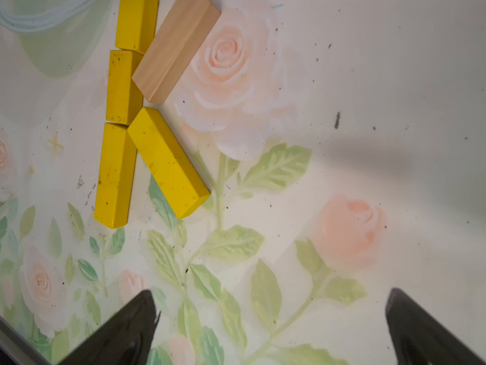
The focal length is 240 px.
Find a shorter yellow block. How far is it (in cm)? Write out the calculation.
Position in the image: (176, 176)
Edge pixels: (138, 114), (195, 209)
Apparent size = √((195 − 138)² + (209 − 114)²) = 111 px
Physical size ≈ 9.3 cm
Distance from the camera = focal length × physical size / apparent size = 240 × 9.3 / 111 = 20.1 cm
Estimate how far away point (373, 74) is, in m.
0.146
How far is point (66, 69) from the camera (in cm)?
27.0
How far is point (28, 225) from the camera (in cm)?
31.5
